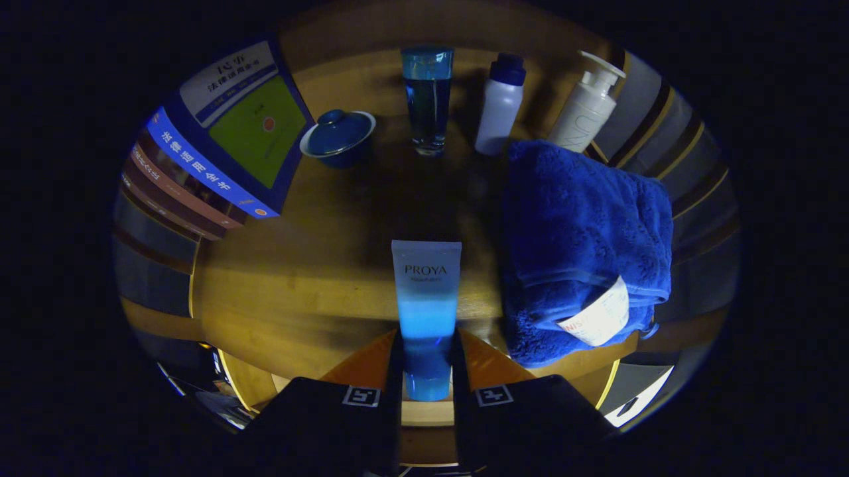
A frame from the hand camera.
open gripper how much for the blue tube in millimetres? Answer: About 31 mm
Say how far the folded blue towel located at (584, 245) is from the blue lidded bowl located at (337, 136). I need it in millimetres. Answer: About 216 mm
Which sits further from the lens, the blue lidded bowl or the folded blue towel? Answer: The blue lidded bowl
What's the depth of the wooden countertop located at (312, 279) in this frame in millimetres? Answer: About 171 mm
What's the depth of the blue tube in this frame in millimetres? Answer: About 111 mm
